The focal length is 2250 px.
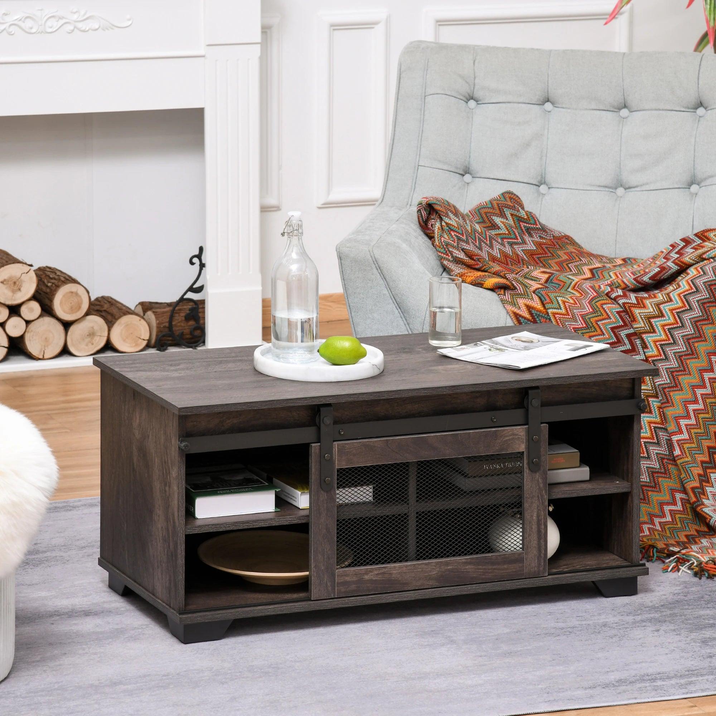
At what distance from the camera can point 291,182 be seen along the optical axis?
826 centimetres

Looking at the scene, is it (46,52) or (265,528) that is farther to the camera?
(46,52)

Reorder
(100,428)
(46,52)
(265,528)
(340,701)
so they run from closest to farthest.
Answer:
(340,701), (265,528), (100,428), (46,52)

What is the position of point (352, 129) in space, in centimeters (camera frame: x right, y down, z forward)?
(-2, -85, 834)

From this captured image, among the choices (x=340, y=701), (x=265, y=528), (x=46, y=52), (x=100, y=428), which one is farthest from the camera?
(x=46, y=52)

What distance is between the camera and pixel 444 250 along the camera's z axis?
527 centimetres

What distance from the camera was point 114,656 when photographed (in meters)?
3.65

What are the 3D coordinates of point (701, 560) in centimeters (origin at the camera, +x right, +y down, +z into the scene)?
(66, 39, 436)

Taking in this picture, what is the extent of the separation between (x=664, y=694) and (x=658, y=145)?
2621 millimetres

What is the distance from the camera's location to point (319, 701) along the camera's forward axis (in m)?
3.38

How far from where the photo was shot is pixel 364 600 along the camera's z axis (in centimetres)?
383

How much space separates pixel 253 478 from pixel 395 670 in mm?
453

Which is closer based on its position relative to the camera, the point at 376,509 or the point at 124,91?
the point at 376,509

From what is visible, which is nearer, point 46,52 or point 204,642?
point 204,642

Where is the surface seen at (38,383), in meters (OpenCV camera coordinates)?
(-1.00, 0.08, 7.05)

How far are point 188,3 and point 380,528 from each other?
12.3ft

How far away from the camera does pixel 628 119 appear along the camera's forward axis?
19.4 ft

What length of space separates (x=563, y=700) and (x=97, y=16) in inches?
165

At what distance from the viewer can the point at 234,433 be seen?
364 cm

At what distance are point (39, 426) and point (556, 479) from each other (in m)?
2.43

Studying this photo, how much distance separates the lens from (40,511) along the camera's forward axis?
10.9 feet

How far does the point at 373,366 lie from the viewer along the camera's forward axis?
3826mm

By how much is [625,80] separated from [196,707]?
3.02 meters
